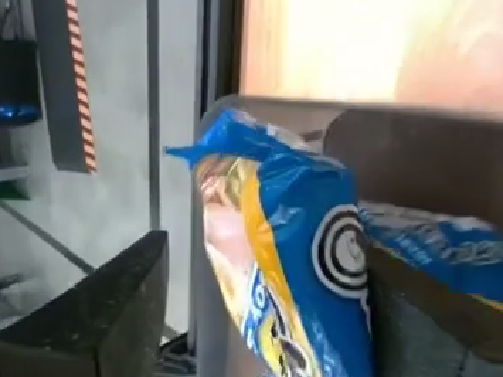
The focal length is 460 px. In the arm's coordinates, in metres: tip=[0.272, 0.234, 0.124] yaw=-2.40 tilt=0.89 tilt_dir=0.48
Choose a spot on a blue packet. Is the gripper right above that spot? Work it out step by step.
Blue packet: at (292, 268)
Going straight down, the gripper lands at: (464, 184)
Gap right in the picture ≈ 0.020 m (measured parallel to the ground, though from here the point appears left of the landing spot)
Gap up in the picture ≈ 0.003 m
Picture right, in the arm's axes = (cos(yaw), sin(yaw)) = (cos(-2.40), sin(-2.40)) = (-0.737, -0.675)
Picture up, in the arm's axes = (-sin(yaw), cos(yaw)) = (0.675, -0.737)
Move = gap right · picture right + gap up · picture up = 0.020 · (-0.737, -0.675) + 0.003 · (0.675, -0.737) = (-0.013, -0.016) m
Target = tip + move = (0.272, 0.234) + (-0.013, -0.016) = (0.259, 0.218) m
Distance to move = √((-0.013)² + (-0.016)²) = 0.021 m
Lined up (within 0.02 m)? 0.021 ≥ 0.02, so no
